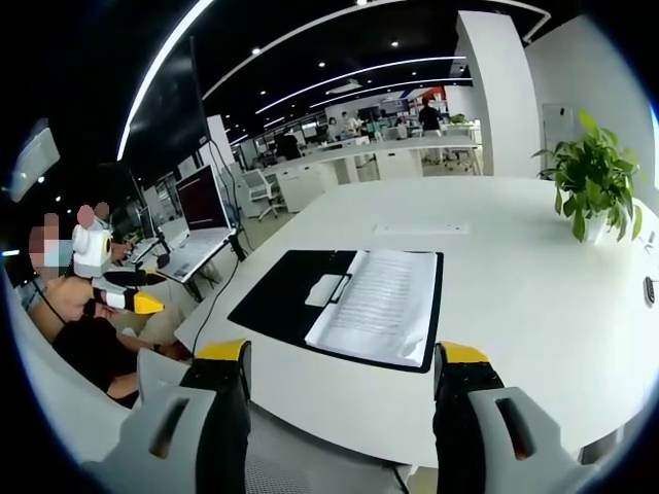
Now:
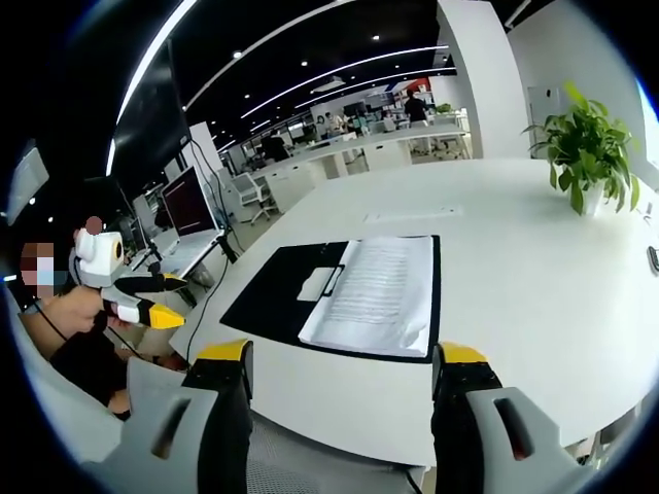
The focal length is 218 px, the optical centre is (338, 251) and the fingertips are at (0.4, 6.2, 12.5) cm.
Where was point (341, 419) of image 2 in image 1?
[340, 417]
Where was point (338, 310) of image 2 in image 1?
[343, 317]
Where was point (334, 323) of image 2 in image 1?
[339, 329]
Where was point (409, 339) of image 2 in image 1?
[407, 350]
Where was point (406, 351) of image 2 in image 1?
[403, 360]
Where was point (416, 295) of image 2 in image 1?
[416, 309]
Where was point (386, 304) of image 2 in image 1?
[388, 315]
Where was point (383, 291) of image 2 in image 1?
[387, 303]
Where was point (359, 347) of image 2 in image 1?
[362, 353]
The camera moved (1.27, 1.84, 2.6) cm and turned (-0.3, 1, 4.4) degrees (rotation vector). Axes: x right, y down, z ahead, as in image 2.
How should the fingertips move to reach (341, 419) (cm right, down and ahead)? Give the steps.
Same point in image 1: (340, 417)
Lens distortion: too large to triangulate
Depth ≈ 22.2 cm
Right of the camera ≈ 0.4 cm
Down from the camera ≈ 21.9 cm
From the fingertips = (right, down, depth) - fingertips = (0.4, 21.9, 22.2) - (0.4, 6.2, 12.5) = (0.0, 15.7, 9.7) cm
Between the fingers? no
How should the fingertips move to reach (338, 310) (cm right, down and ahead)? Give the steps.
Same point in image 1: (343, 317)
Lens distortion: small
Without the rotation = (343, 317) rotated by (0.3, -1, -4.4) degrees = (344, 315)
Disparity in x = 344 - 338 = 6 px, too small to triangulate
Depth ≈ 37.6 cm
Right of the camera ≈ 0.0 cm
Down from the camera ≈ 10.4 cm
From the fingertips = (right, down, depth) - fingertips = (0.0, 10.4, 37.6) - (0.4, 6.2, 12.5) = (-0.4, 4.2, 25.1) cm
Between the fingers? no
